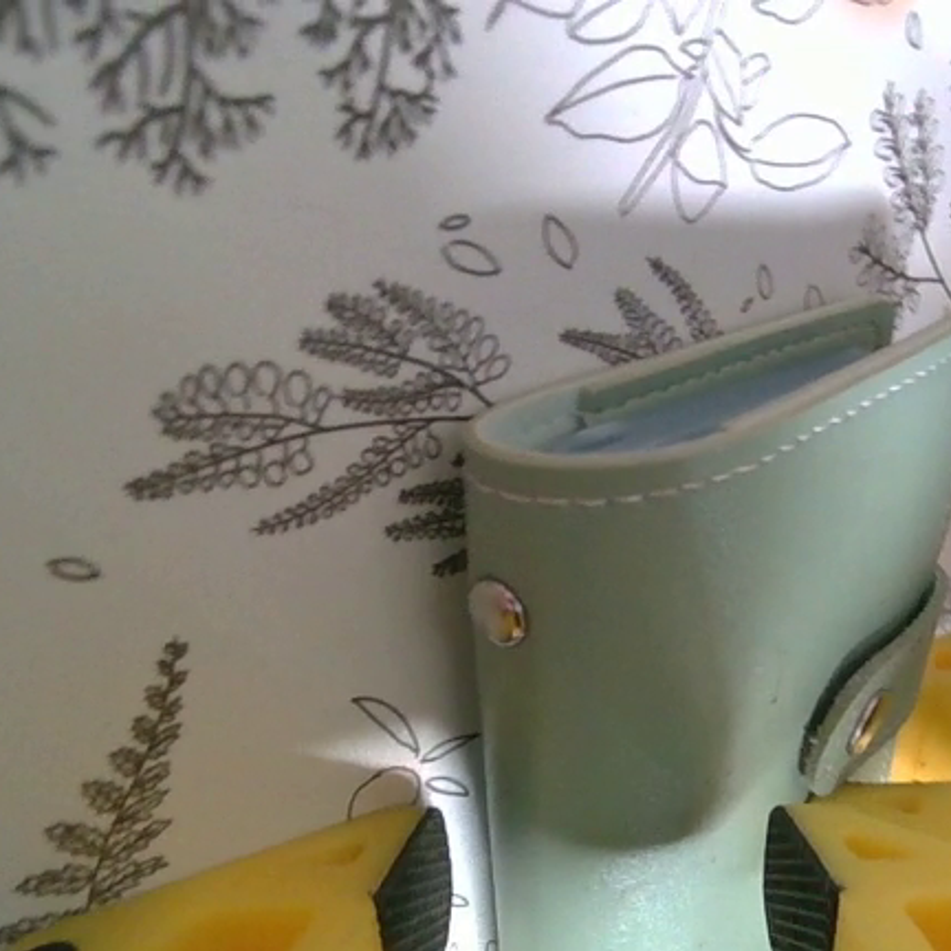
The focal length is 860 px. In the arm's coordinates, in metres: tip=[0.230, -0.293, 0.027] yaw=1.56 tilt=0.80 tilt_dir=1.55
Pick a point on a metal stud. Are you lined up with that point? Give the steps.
Metal stud: pixel (503, 615)
Going straight down, the gripper lands at: (607, 843)
Gap right in the picture: about -0.007 m
Gap up in the picture: about 0.030 m
Picture right, in the arm's axes = (cos(yaw), sin(yaw)) = (cos(1.56), sin(1.56)) = (0.011, 1.000)
Picture up, in the arm's axes = (-sin(yaw), cos(yaw)) = (-1.000, 0.011)
Move = gap right * picture right + gap up * picture up = -0.007 * (0.011, 1.000) + 0.030 * (-1.000, 0.011) = (-0.030, -0.007) m
Goal = tip + move = (0.230, -0.293) + (-0.030, -0.007) = (0.200, -0.300) m
Length of the move = sqrt((-0.030)^2 + (-0.007)^2) = 0.031 m
Lined up (within 0.02 m)? 0.031 >= 0.02, so no
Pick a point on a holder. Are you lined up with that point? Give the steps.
Holder: pixel (694, 639)
Going straight down, the gripper lands at: (607, 843)
Gap right in the picture: about 0.007 m
Gap up in the picture: about 0.026 m
Picture right, in the arm's axes = (cos(yaw), sin(yaw)) = (cos(1.56), sin(1.56)) = (0.011, 1.000)
Picture up, in the arm's axes = (-sin(yaw), cos(yaw)) = (-1.000, 0.011)
Move = gap right * picture right + gap up * picture up = 0.007 * (0.011, 1.000) + 0.026 * (-1.000, 0.011) = (-0.026, 0.007) m
Goal = tip + move = (0.230, -0.293) + (-0.026, 0.007) = (0.204, -0.286) m
Length of the move = sqrt((-0.026)^2 + 0.007^2) = 0.027 m
Lined up (within 0.02 m)? 0.027 >= 0.02, so no
